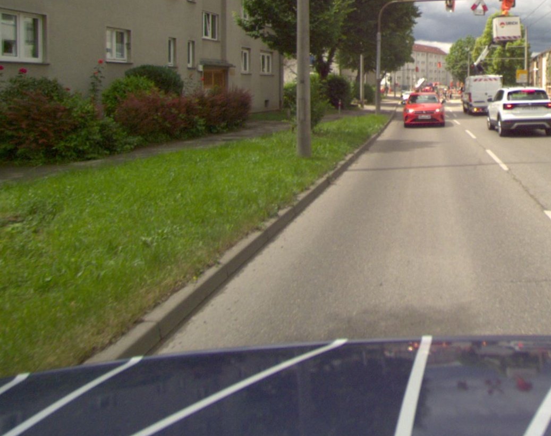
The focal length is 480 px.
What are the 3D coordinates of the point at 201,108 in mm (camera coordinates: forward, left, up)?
(15712, 2110, 3317)

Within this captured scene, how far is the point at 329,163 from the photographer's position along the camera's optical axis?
9.84 m

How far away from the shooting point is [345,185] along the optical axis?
8722 millimetres

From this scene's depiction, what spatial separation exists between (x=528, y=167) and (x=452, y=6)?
15.3 meters

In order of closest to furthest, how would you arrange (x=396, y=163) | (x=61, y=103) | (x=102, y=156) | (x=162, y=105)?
1. (x=396, y=163)
2. (x=61, y=103)
3. (x=102, y=156)
4. (x=162, y=105)

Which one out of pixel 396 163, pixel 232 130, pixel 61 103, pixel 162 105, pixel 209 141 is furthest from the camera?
pixel 232 130

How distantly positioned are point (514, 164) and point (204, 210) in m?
6.54

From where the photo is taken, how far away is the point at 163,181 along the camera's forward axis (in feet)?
27.2

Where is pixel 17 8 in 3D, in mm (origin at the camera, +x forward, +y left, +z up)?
(13319, 6019, 5168)

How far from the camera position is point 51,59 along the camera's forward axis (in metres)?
14.4

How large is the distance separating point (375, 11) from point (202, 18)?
12.5 meters

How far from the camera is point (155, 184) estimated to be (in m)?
7.93

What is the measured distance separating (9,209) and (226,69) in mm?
16635

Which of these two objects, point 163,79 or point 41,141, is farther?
point 163,79

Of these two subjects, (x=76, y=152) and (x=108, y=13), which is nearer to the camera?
(x=76, y=152)

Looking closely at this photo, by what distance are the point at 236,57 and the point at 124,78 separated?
283 inches

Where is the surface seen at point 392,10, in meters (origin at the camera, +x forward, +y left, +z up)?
(24.41, -6.09, 10.99)

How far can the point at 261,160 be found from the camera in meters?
10.1

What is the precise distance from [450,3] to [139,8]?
1336 centimetres

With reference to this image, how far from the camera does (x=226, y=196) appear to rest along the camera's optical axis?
23.0 ft

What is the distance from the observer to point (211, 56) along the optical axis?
70.3 feet

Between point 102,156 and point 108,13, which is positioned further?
point 108,13

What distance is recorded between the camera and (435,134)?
656 inches
